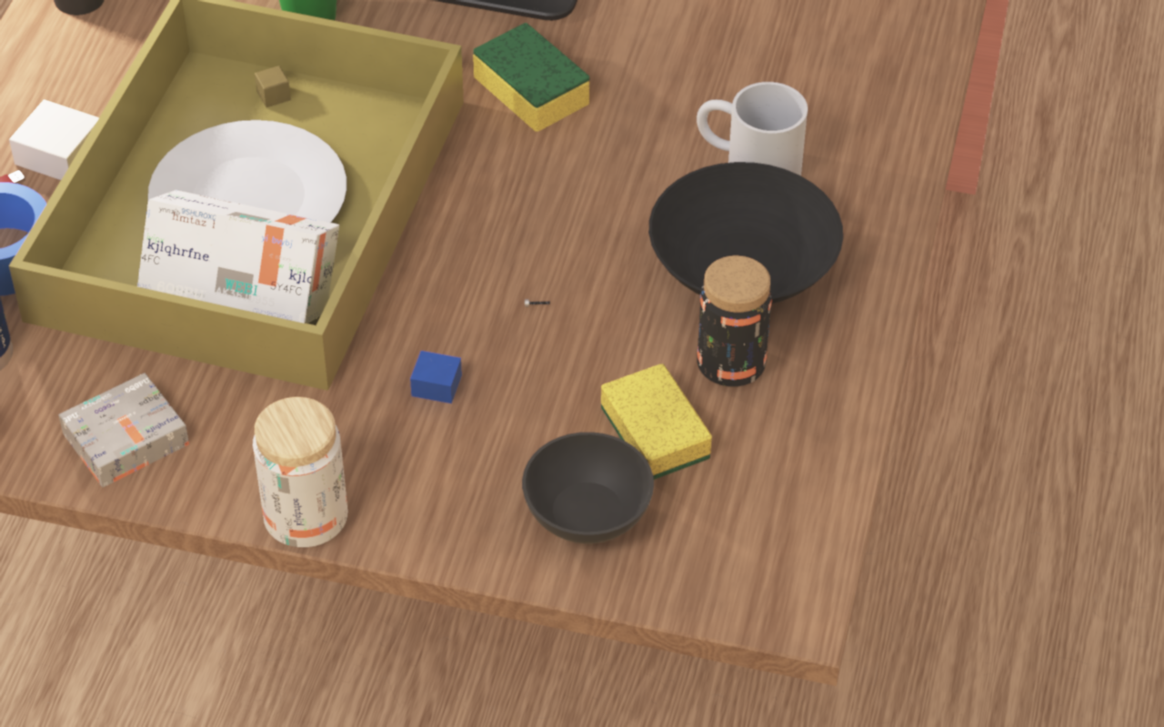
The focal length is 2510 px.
I need to know which is nearer the camera, the surface at (295, 586) or the sponge at (657, 420).
Answer: the sponge at (657, 420)
what depth is the jar at (734, 321) at
Answer: 7.2 feet
Guess how far the surface at (945, 216) is from the lens.
Answer: 11.7 feet
I'd like to know which is nearer the camera: the bowl at (587, 486) or the surface at (396, 690).
Answer: the bowl at (587, 486)
